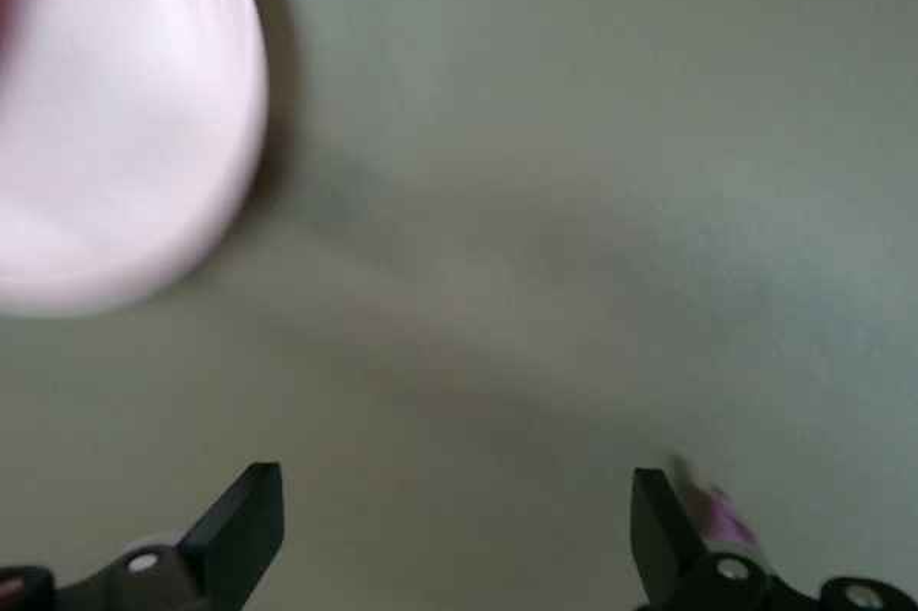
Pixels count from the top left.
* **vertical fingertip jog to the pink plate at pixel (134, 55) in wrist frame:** Up: 14.4 centimeters.
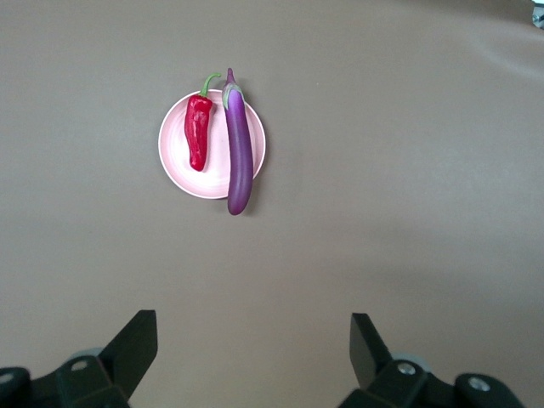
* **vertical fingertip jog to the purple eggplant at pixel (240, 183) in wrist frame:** Up: 6.9 centimeters.
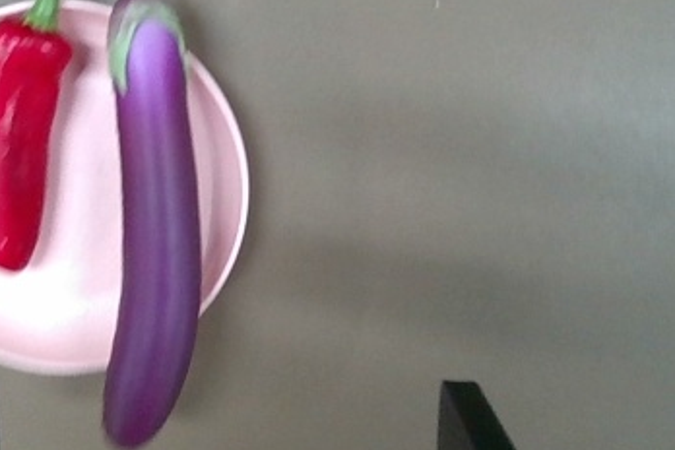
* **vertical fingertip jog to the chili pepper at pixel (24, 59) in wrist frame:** Up: 8.4 centimeters.
